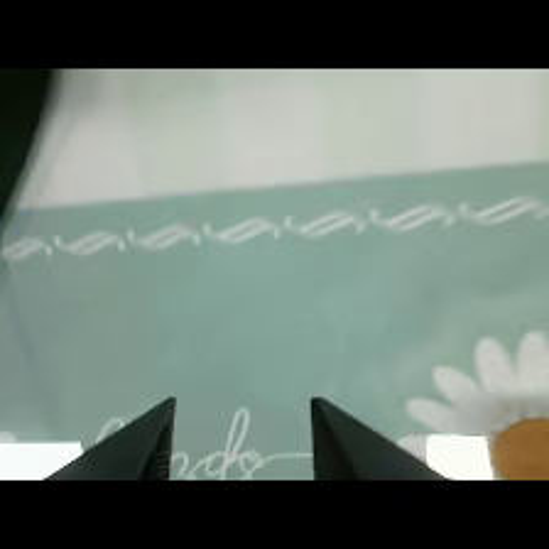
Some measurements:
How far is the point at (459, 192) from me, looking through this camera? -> Around 24.1 cm.
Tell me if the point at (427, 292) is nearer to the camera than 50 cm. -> Yes.
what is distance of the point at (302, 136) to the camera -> Approximately 24.4 cm.
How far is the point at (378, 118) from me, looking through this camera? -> Somewhere near 23.8 cm.
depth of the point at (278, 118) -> I'd estimate 24.3 cm.
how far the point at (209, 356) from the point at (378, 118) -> I'd say 13.7 cm.
